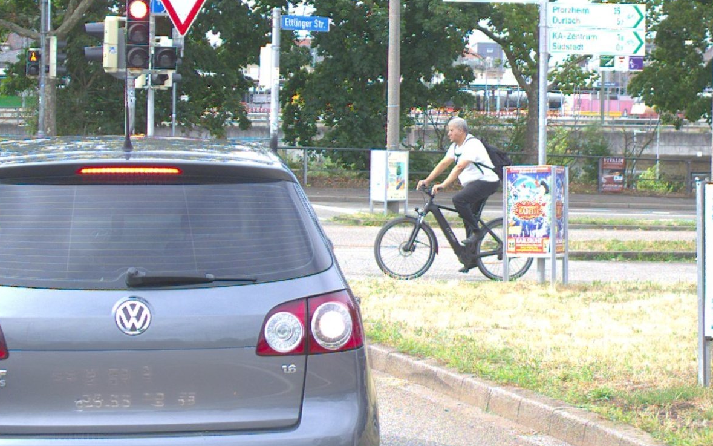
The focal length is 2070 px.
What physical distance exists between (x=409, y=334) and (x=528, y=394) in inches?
110

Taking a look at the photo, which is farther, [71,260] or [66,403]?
[71,260]

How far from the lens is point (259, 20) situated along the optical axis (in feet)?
157

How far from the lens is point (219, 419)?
21.9 feet

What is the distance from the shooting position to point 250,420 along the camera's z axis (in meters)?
6.69

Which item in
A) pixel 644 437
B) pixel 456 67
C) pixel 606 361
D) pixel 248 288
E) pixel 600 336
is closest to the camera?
pixel 248 288

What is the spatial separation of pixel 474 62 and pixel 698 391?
120 feet

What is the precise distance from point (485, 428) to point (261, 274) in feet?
11.4

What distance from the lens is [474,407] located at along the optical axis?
1226 centimetres

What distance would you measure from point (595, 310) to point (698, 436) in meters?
8.06

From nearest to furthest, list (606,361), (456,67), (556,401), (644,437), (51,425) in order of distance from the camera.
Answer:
(51,425)
(644,437)
(556,401)
(606,361)
(456,67)

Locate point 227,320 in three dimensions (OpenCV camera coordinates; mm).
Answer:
(-417, 311, 6679)

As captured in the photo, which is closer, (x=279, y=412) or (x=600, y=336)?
(x=279, y=412)

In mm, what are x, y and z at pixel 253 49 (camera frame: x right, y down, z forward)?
(-2517, -4189, 50482)

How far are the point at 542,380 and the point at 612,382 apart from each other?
0.42 metres

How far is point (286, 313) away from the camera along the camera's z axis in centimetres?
677

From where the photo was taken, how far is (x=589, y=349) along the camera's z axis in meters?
13.9

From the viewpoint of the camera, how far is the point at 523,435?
11.1 m

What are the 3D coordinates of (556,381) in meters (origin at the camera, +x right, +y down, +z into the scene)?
(1.16, 0.92, 12.06)

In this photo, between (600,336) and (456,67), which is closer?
(600,336)

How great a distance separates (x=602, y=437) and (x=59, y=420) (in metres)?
4.19

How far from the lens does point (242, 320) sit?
6.67 meters

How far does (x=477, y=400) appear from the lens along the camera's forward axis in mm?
12273
